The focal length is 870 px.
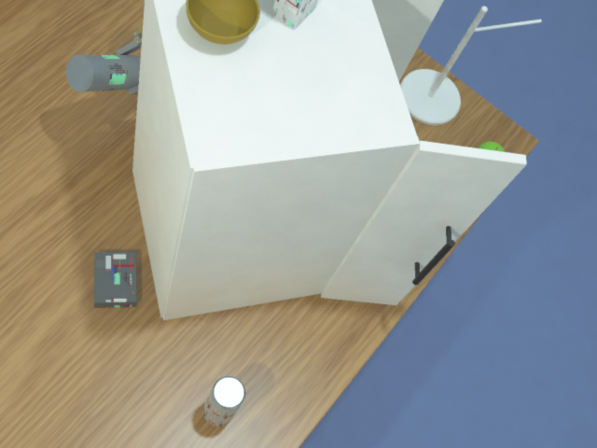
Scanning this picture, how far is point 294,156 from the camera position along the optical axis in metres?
1.05

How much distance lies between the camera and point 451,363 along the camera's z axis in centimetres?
259.9

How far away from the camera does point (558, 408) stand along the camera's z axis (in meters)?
2.61

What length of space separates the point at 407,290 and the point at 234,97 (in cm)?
60.8

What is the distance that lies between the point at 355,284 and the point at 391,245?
178 millimetres

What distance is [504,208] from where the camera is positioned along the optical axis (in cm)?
286.6

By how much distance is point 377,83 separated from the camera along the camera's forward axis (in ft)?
3.67

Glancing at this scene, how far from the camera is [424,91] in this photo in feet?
5.94

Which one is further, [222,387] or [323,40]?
[222,387]

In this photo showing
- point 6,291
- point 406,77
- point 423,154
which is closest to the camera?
point 423,154

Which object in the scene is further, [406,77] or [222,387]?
[406,77]

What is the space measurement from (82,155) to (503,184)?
0.81 metres

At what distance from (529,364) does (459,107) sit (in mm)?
1134

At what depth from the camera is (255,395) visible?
1.49 metres

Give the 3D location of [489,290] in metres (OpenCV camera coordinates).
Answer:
(0.599, 0.210, 2.727)

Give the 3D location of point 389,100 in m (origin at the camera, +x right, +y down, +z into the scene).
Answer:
(0.117, -0.158, 1.113)

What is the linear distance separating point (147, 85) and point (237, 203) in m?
0.26

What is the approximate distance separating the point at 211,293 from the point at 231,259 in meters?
0.14

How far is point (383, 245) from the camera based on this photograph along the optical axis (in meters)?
1.36

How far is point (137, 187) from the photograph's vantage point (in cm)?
157.2

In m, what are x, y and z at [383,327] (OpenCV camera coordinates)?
(0.156, 0.188, 1.586)

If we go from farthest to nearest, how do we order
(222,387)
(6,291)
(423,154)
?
1. (6,291)
2. (222,387)
3. (423,154)
